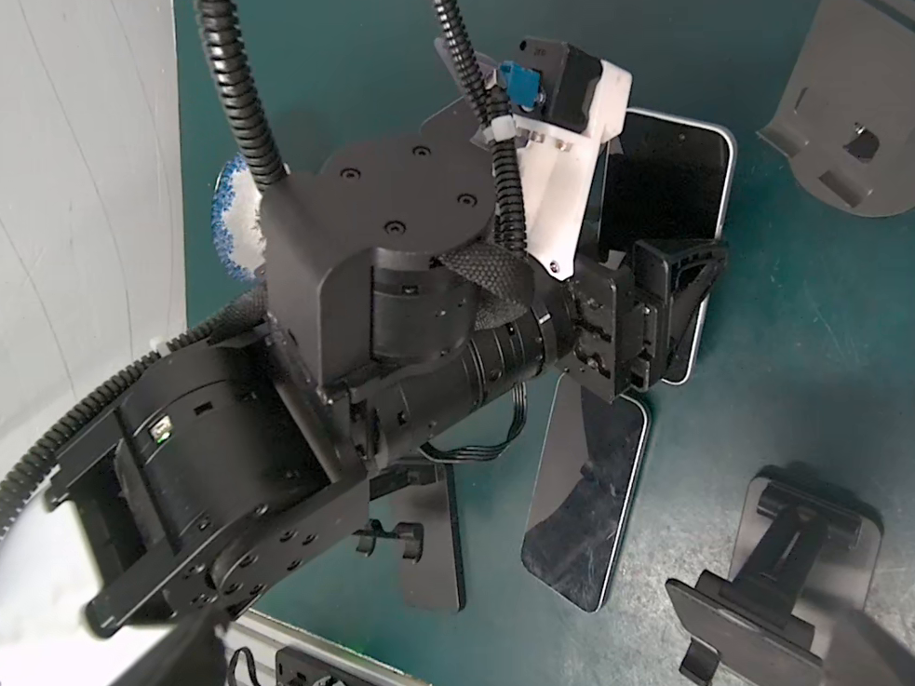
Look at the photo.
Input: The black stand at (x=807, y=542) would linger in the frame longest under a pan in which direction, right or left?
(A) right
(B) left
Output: (A) right
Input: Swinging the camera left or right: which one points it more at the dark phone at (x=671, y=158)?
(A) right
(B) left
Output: (A) right
